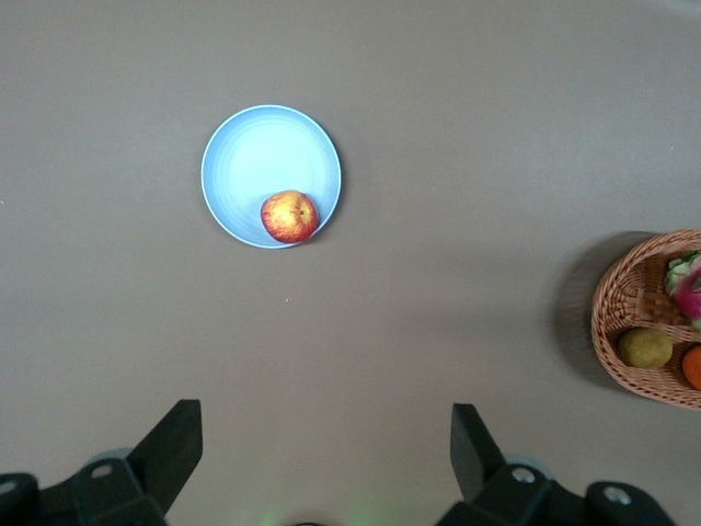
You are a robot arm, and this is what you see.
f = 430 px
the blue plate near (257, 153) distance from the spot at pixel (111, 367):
415 mm
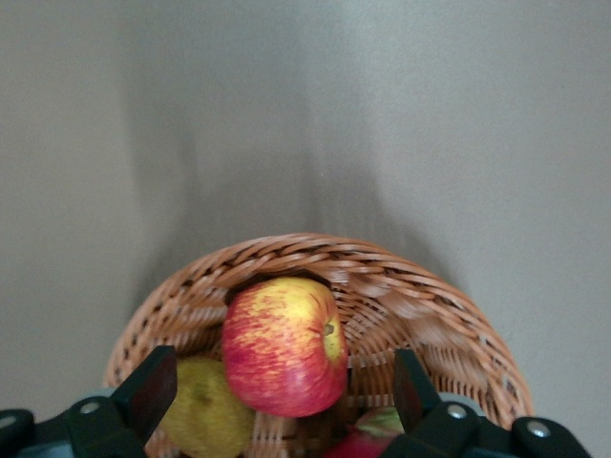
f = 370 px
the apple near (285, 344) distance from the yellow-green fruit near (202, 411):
69 mm
